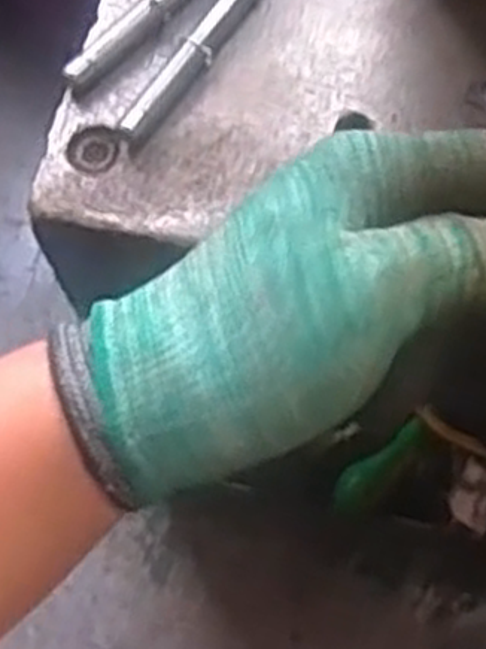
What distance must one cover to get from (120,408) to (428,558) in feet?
1.848

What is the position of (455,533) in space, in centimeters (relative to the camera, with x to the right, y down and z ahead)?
(15.3, 14.9, 80.7)

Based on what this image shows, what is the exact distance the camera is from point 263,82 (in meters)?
0.444

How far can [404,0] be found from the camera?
455 mm

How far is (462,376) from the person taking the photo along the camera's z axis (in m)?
0.785

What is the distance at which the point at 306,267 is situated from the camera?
278 mm

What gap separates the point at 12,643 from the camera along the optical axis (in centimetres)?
80.3

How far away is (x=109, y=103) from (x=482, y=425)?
1.438ft

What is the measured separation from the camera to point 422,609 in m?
0.800

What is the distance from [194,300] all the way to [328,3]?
0.215 meters

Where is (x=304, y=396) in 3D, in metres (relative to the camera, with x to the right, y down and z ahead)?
(0.016, 0.018, 0.281)

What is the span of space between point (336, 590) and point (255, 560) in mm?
60

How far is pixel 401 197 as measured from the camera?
0.294m

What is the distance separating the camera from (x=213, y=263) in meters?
0.295

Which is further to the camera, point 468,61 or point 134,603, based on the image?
point 134,603

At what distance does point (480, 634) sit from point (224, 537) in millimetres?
193

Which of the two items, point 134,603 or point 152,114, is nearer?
point 152,114

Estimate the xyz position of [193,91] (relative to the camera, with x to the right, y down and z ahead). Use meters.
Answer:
(-0.020, -0.093, 0.442)

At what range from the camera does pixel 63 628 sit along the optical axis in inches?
31.55

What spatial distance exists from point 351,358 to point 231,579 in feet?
1.813
